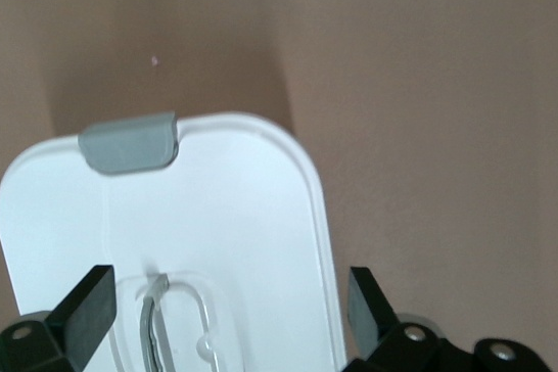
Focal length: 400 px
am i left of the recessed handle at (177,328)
no
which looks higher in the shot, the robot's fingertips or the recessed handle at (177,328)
the robot's fingertips
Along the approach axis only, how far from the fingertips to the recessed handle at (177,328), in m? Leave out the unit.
0.111
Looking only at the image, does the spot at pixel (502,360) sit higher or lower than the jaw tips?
lower
